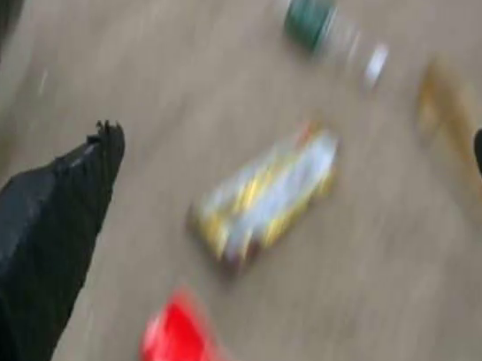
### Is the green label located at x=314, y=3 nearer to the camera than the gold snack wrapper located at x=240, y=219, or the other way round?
The gold snack wrapper

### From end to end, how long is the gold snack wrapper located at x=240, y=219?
17 cm

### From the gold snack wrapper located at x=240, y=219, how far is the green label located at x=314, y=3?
29 cm

